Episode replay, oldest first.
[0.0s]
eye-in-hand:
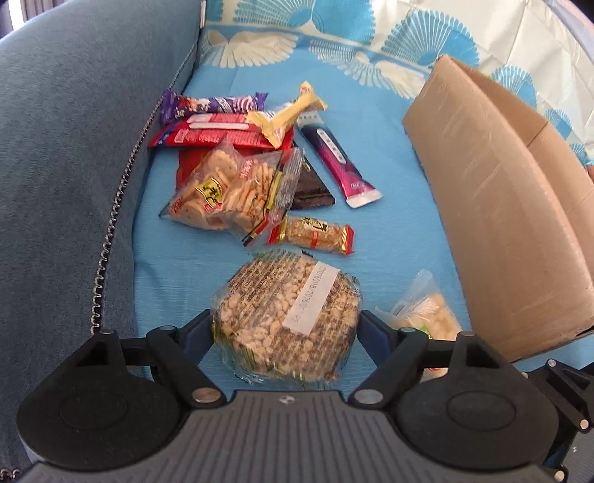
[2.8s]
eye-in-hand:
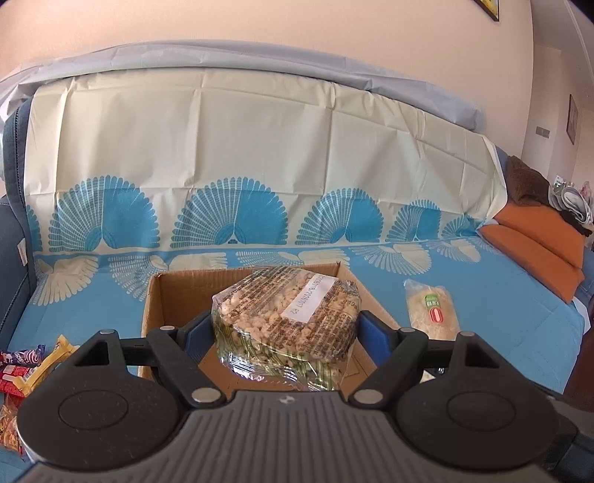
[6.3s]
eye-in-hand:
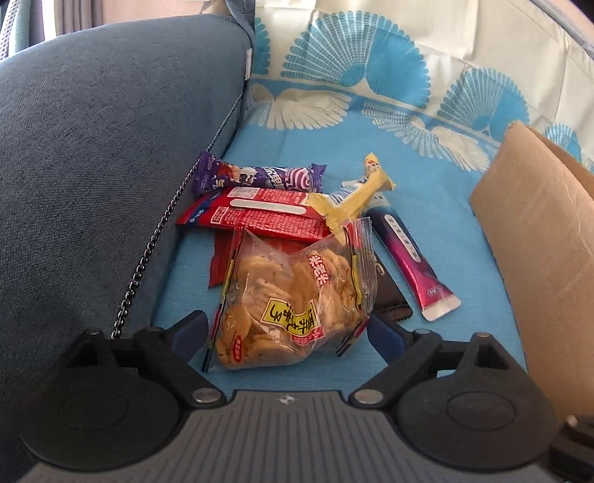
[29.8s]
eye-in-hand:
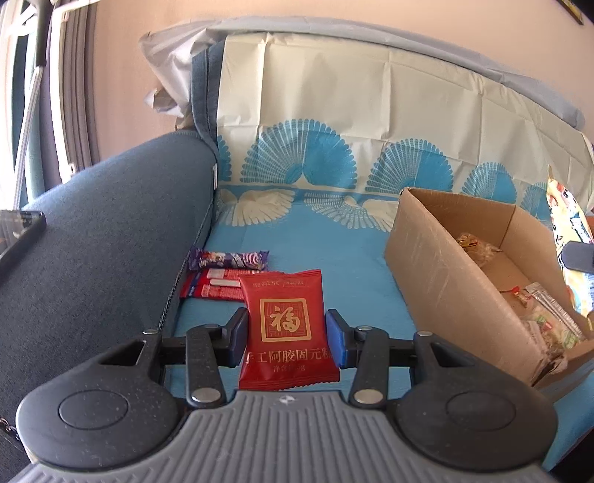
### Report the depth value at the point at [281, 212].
approximately 23.0 in

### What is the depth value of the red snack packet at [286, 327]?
approximately 5.7 in

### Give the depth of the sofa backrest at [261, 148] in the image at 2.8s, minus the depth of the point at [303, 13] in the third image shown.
10.0 in

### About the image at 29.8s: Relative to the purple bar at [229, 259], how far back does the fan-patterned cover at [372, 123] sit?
approximately 8.1 in

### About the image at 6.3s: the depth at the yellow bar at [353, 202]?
approximately 7.2 in

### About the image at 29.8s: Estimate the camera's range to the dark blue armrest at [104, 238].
approximately 7.5 in

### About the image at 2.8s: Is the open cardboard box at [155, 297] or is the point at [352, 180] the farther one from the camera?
the point at [352, 180]

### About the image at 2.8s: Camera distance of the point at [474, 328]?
approximately 19.7 in

